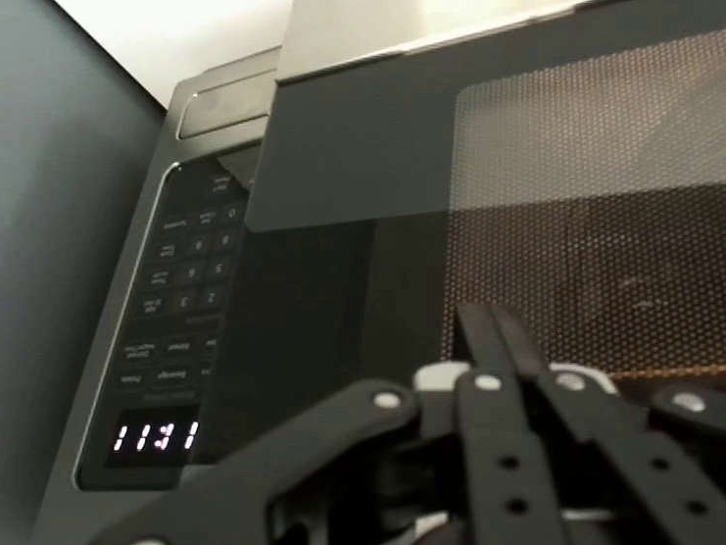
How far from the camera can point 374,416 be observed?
11.5cm

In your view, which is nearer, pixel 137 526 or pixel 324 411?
pixel 137 526

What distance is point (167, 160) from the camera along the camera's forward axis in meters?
0.398

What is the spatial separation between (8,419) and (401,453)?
0.348 m

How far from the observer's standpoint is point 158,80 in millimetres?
472

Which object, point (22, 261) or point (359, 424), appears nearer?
point (359, 424)

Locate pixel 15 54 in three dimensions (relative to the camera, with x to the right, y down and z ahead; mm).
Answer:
(-198, -124, 407)

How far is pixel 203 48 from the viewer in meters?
0.443

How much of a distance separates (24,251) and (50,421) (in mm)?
100

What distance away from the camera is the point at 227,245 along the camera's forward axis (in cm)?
34.1

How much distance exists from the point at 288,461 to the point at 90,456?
0.784 ft

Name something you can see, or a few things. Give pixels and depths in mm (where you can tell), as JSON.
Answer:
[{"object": "door", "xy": [328, 151]}, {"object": "control panel", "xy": [153, 341], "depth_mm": 329}]

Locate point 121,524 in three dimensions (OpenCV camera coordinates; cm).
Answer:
(-3.0, 3.2, 9.0)

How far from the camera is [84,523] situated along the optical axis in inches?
11.52

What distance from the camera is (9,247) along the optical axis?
0.401m

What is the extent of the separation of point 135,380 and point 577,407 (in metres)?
0.246

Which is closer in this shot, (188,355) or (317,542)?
(317,542)

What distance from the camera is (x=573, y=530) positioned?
0.092m
